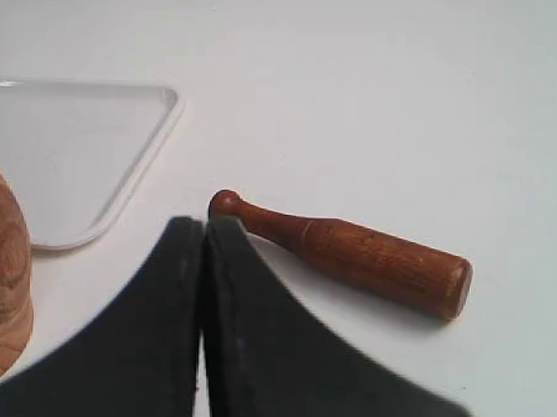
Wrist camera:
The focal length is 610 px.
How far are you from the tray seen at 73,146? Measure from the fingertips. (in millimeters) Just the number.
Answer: 385
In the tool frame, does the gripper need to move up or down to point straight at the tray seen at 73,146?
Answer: down
